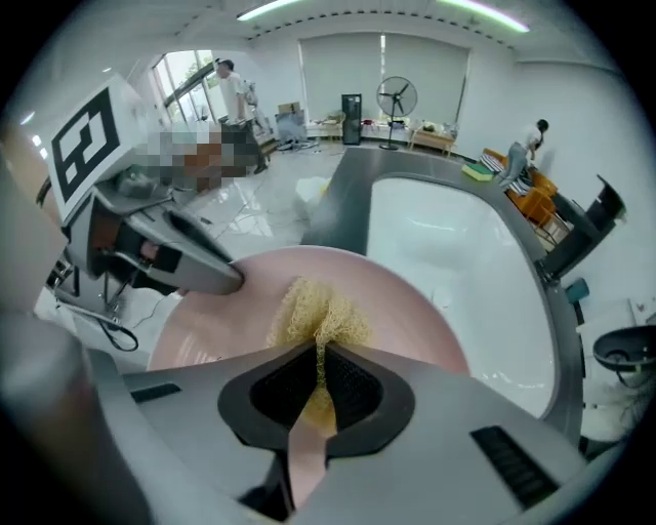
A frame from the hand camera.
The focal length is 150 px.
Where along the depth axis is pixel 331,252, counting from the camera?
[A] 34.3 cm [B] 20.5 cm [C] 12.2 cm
C
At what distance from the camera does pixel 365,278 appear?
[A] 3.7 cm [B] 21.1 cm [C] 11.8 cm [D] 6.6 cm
C
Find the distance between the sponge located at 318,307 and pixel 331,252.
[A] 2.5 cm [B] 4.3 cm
B
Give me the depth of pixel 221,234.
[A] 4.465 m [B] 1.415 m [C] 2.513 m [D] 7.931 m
B
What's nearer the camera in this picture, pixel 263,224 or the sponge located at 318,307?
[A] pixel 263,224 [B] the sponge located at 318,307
B
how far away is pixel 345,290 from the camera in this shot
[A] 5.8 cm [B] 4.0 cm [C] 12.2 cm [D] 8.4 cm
C
